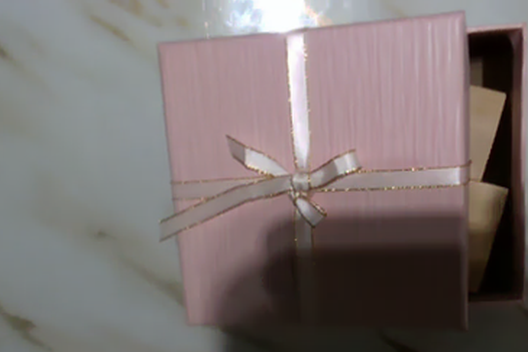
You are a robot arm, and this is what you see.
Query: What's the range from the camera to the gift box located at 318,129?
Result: 12.5 inches
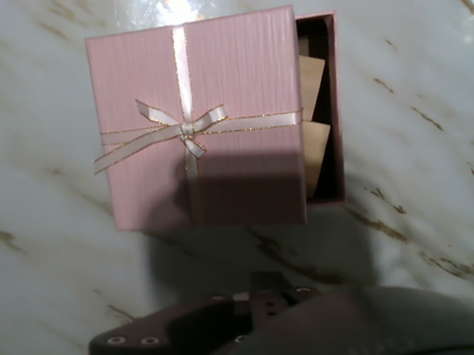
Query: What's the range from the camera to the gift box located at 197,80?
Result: 12.4 inches
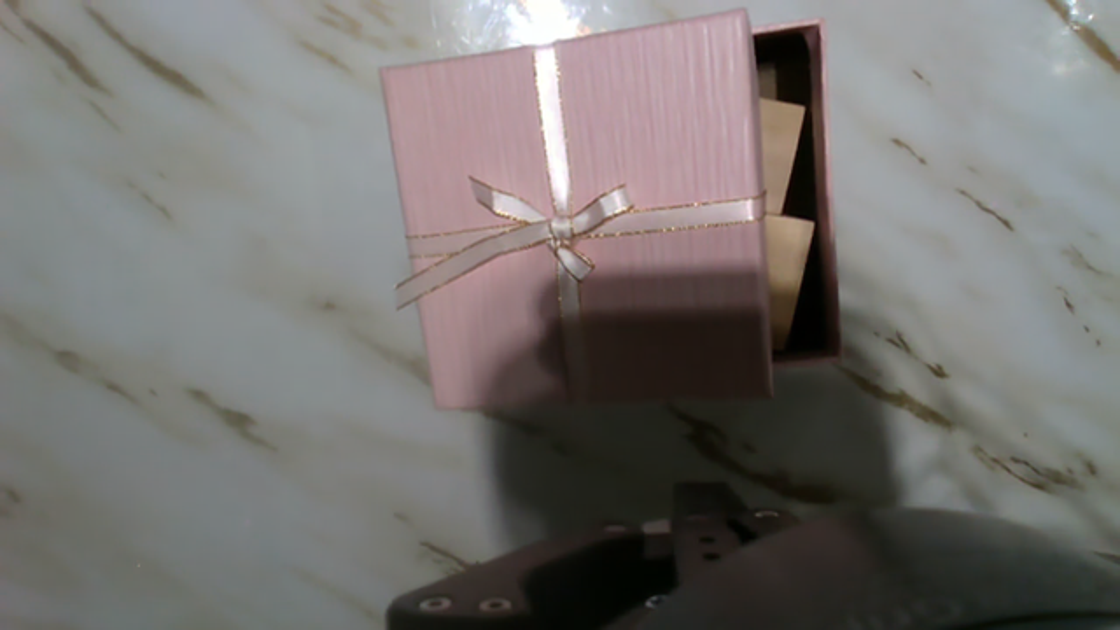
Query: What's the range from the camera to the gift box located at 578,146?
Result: 12.4 inches
